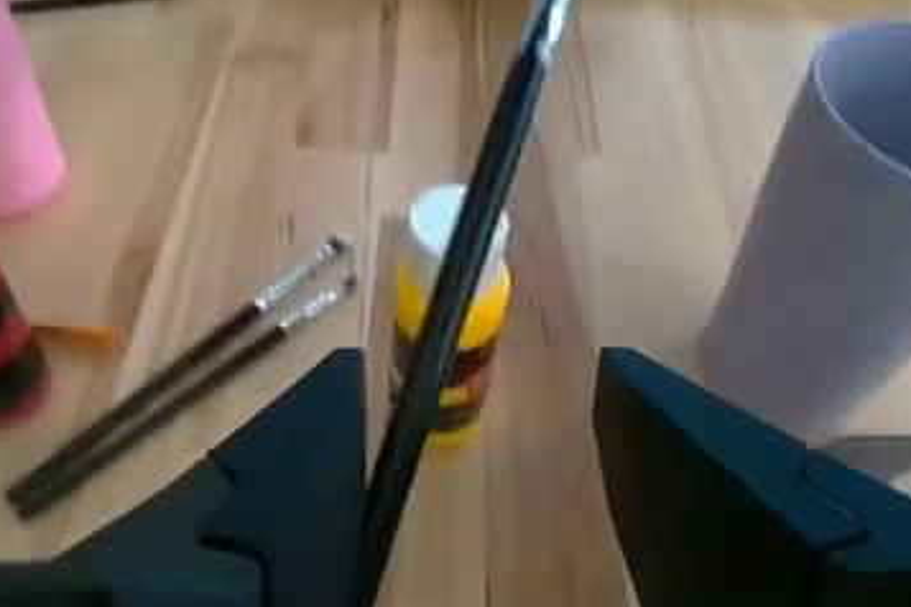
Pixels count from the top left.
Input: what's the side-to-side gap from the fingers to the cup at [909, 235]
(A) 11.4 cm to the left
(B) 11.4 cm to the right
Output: (B)
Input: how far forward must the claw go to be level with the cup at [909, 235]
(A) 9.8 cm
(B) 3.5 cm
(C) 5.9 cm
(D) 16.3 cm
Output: (A)
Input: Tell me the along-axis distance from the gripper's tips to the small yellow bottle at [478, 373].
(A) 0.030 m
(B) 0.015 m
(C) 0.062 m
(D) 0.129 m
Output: (D)
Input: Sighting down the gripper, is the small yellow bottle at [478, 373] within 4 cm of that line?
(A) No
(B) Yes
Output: (A)
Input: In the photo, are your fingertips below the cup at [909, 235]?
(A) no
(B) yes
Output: (B)
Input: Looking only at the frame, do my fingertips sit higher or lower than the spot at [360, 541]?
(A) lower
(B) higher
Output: (B)
